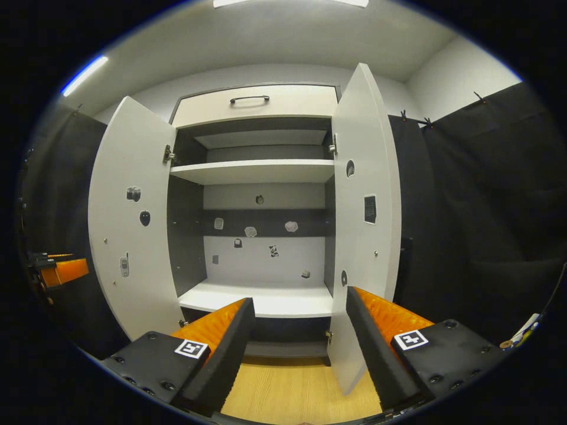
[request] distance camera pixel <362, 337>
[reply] I'd estimate 8.2 cm.
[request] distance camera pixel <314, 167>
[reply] I'd estimate 41.6 cm.
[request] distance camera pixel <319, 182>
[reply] I'd estimate 63.8 cm.
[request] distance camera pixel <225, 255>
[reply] I'd estimate 64.1 cm.
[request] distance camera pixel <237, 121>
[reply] I'd estimate 40.2 cm.
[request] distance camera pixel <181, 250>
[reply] I'd estimate 48.0 cm.
